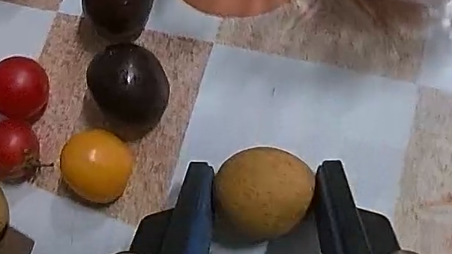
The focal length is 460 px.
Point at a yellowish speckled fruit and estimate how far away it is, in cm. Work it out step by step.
Position in the image: (263, 186)
Endpoints: (231, 156), (298, 222)
Apparent size = √((298 - 231)² + (222 - 156)²) = 94 px
Actual size ≈ 2.4 cm
Depth = focal length · actual size / apparent size = 460 · 2.4 / 94 = 11.7 cm
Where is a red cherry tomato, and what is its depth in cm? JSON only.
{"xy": [13, 150], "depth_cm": 13.2}
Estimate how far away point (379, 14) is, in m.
0.14
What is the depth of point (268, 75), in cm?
14.3
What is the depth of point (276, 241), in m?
0.13
